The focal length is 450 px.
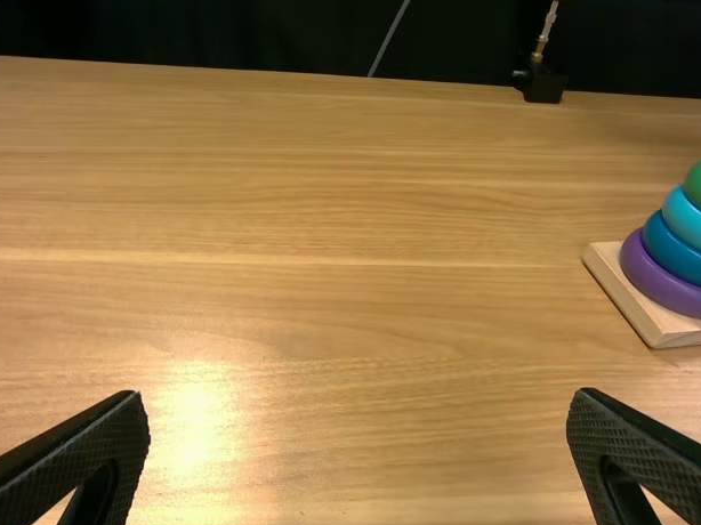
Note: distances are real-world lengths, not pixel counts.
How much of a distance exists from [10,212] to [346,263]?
250 millimetres

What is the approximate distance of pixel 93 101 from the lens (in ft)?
1.539

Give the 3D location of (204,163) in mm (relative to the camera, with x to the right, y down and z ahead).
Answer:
(-129, -87, 396)

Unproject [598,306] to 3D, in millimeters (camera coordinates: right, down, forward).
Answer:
(168, 30, 300)

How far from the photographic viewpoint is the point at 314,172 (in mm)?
398

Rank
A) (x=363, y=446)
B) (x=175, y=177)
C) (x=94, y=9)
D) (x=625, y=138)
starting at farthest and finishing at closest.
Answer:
(x=94, y=9) > (x=625, y=138) > (x=175, y=177) > (x=363, y=446)

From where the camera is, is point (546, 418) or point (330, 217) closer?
point (546, 418)

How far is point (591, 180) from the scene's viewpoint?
0.423 metres

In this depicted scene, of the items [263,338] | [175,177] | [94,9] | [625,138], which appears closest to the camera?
[263,338]

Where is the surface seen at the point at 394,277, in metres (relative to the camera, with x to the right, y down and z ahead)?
(0.030, 0.011, 0.306)

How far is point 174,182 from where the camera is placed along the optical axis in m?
0.371

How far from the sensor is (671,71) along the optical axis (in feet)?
2.016

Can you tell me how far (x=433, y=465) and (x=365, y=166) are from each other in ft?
0.901

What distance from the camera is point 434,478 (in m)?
0.208

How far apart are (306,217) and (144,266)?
0.121 m

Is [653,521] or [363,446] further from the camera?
[363,446]

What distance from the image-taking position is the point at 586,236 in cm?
35.7

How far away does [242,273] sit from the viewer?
0.299 meters

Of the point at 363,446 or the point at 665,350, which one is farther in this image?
the point at 665,350

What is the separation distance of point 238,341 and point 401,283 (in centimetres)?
11.3

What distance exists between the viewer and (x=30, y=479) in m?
0.059

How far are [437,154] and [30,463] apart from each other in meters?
0.422

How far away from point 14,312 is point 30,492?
25.6 centimetres
